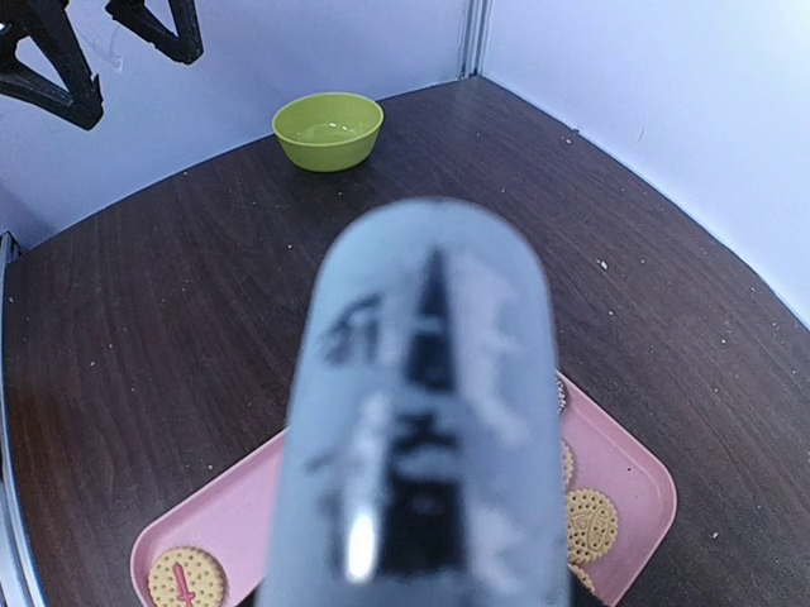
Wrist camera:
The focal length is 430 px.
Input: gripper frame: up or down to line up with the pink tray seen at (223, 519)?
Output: Down
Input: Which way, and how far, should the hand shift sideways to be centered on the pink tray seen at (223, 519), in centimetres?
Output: 11.7 cm to the left
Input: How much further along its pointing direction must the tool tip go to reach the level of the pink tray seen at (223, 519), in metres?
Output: Roughly 0.087 m
